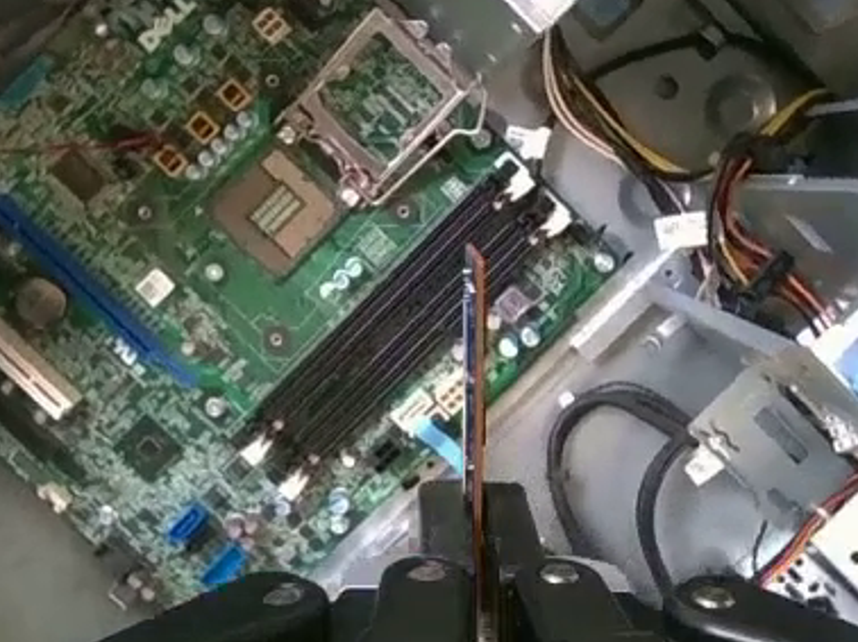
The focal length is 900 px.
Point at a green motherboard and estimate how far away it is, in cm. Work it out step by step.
Position in the image: (153, 212)
Edges: (14, 467), (428, 53)
Span in pixels = √((428 − 14)² + (467 − 53)²) = 585 px
Real span ≈ 24.2 cm
Depth = focal length × real span / span in pixels = 900 × 24.2 / 585 = 37.2 cm
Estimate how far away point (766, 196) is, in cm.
31.6
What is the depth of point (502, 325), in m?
0.37
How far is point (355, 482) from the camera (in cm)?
37.9
